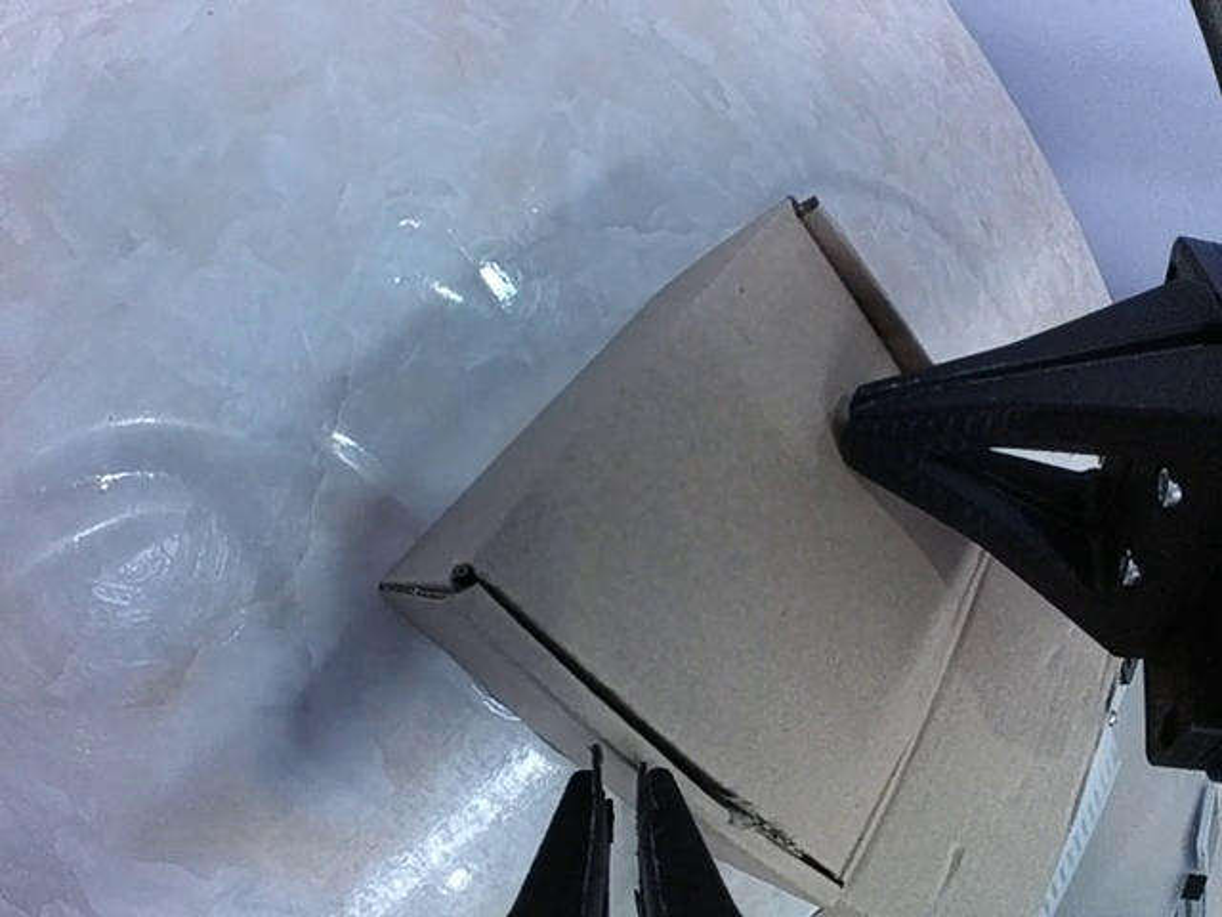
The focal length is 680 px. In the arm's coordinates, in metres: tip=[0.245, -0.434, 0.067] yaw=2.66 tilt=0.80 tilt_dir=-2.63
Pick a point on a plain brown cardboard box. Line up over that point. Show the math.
Plain brown cardboard box: pixel (684, 591)
Spot straight below the gripper: (491, 726)
Offset right in the picture ≈ 0.010 m
Offset up in the picture ≈ 0.031 m
Picture right, in the arm's axes = (cos(yaw), sin(yaw)) = (cos(2.66), sin(2.66)) = (-0.886, 0.463)
Picture up, in the arm's axes = (-sin(yaw), cos(yaw)) = (-0.463, -0.886)
Move = offset right · picture right + offset up · picture up = 0.010 · (-0.886, 0.463) + 0.031 · (-0.463, -0.886) = (-0.023, -0.023) m
Target = tip + move = (0.245, -0.434) + (-0.023, -0.023) = (0.222, -0.457) m
Distance to move = √((-0.023)² + (-0.023)²) = 0.033 m
Lined up already (within 0.02 m)? 0.033 ≥ 0.02, so no
